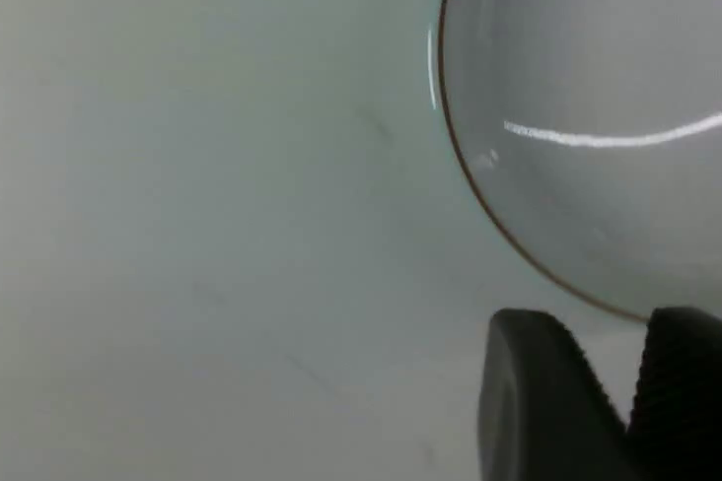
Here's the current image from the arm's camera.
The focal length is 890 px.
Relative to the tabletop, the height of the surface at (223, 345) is 0.0 cm.
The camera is 24.3 cm above the tabletop.
